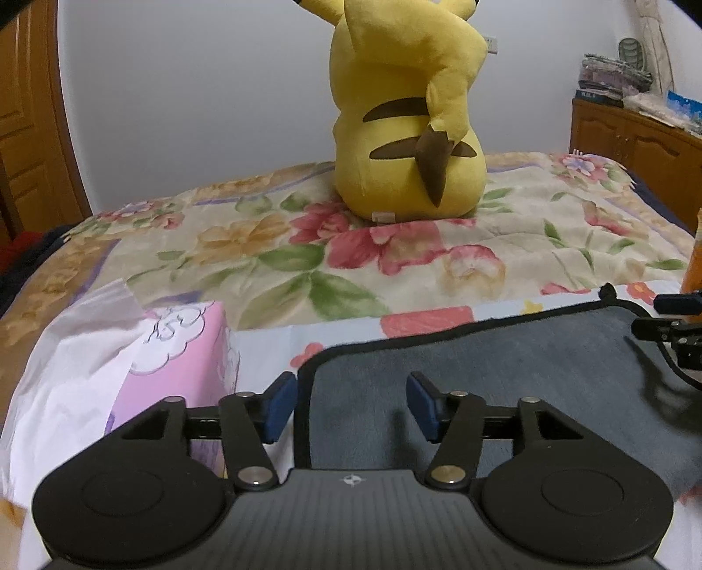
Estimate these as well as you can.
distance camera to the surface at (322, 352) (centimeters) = 21.8
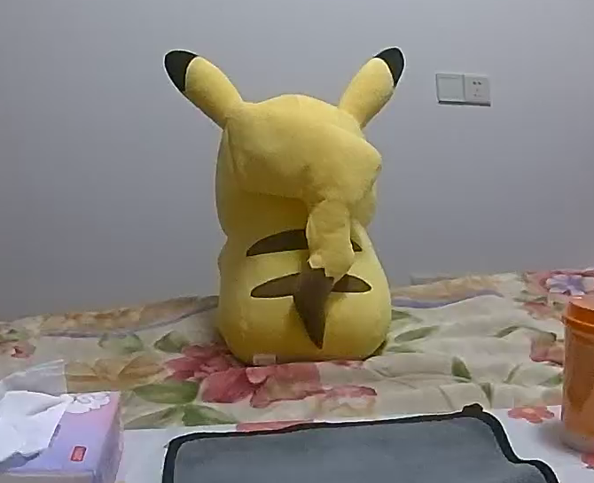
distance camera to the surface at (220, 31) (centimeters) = 176.2
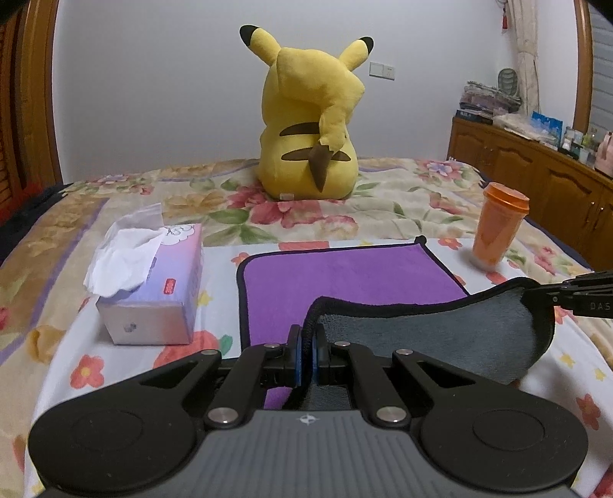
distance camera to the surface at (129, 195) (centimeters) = 58.6
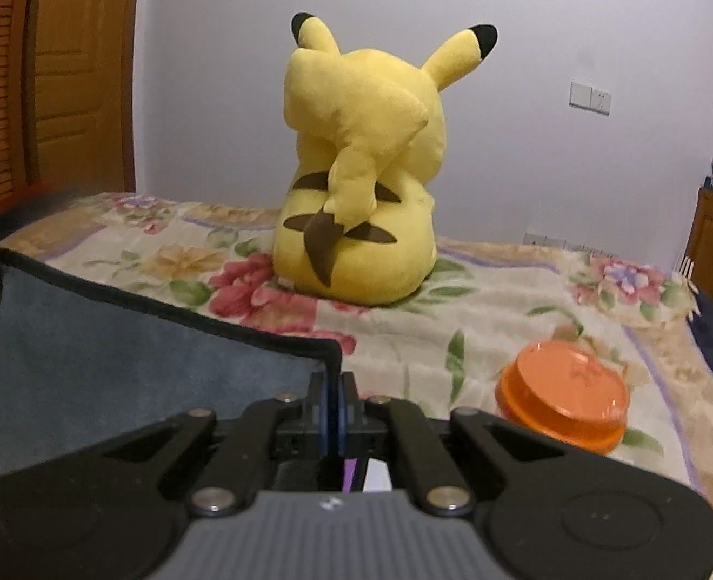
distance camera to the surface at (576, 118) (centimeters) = 121.6
